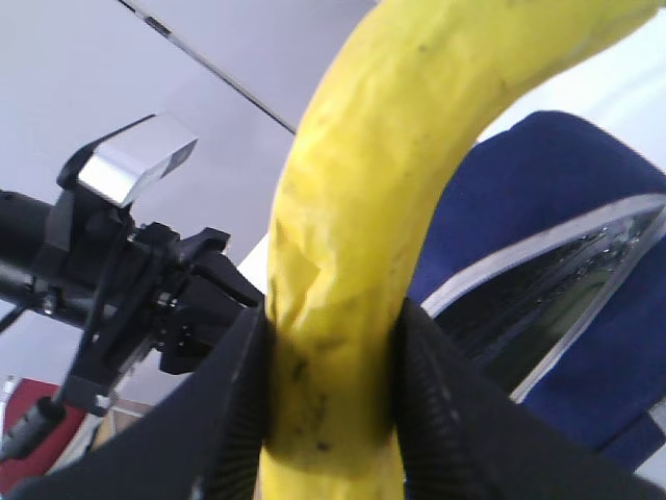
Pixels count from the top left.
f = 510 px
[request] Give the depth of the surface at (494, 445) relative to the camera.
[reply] About 2.6 inches.
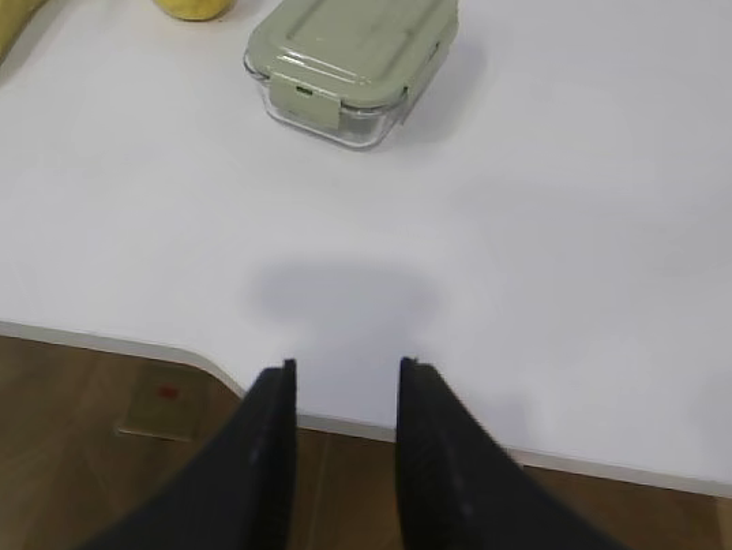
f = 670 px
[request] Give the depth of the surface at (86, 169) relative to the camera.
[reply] About 16.1 inches.
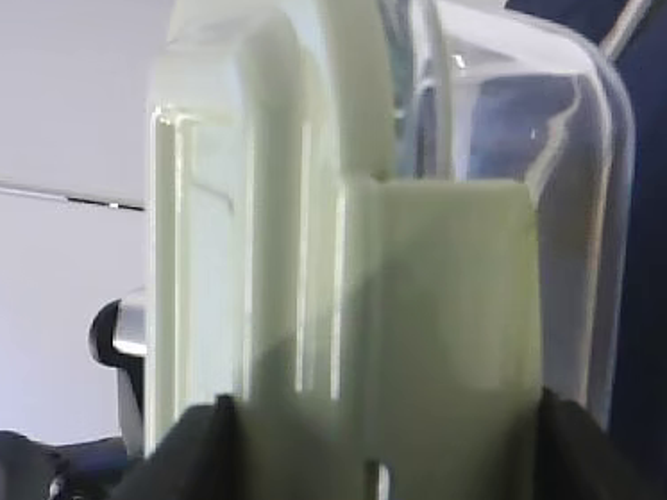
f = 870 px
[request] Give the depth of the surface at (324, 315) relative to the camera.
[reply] About 4.1 inches.
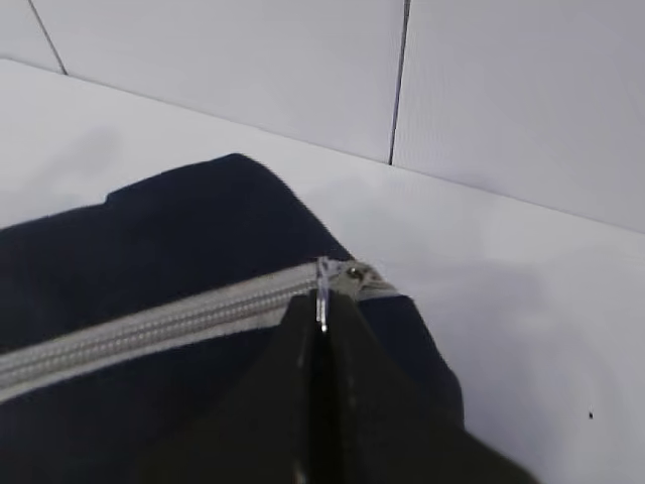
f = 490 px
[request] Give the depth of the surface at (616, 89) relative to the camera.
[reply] About 13.4 inches.
